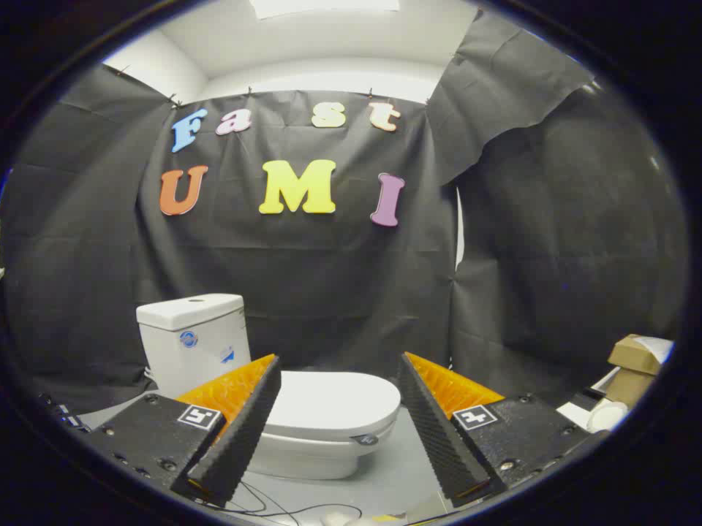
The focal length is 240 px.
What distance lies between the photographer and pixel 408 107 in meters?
1.199

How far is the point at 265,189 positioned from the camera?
3.745 ft

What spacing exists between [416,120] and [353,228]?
92.8cm

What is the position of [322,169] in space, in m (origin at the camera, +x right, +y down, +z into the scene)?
(-0.151, -0.572, 1.162)

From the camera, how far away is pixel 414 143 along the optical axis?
1.184 metres

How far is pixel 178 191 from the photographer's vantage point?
1.088m

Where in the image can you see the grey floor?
[395, 467]

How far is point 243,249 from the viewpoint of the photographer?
1.143m

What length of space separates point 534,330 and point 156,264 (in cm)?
184.0

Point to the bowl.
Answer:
(308, 453)

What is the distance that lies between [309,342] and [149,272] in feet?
3.668

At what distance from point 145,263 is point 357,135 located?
1.563m

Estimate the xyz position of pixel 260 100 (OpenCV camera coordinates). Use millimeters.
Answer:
(-604, -1289, 1131)

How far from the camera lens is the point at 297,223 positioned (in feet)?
3.823

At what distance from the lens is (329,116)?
3.826ft

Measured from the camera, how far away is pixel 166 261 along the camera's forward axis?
1057 mm
